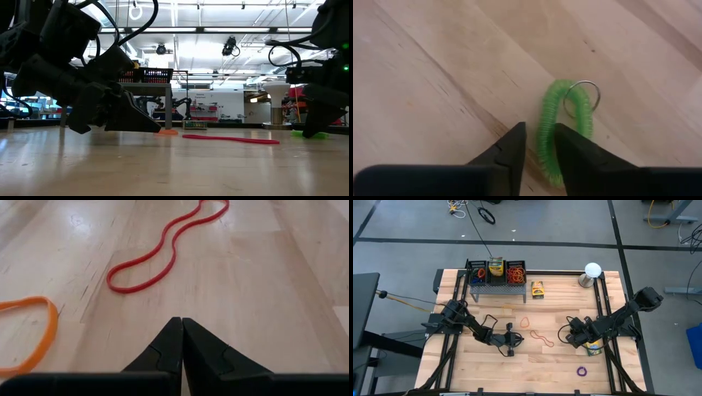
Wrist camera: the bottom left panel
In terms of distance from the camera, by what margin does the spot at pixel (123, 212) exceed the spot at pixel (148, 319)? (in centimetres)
9.6 centimeters
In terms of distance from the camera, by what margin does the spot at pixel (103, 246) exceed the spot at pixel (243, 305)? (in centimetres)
5.4 centimeters
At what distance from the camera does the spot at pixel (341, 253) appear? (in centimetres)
16.0 centimeters
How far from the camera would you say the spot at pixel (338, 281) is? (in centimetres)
14.3 centimeters
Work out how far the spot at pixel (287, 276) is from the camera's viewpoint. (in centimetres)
14.9 centimeters
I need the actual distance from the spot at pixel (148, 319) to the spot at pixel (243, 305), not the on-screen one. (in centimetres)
5.6 centimeters
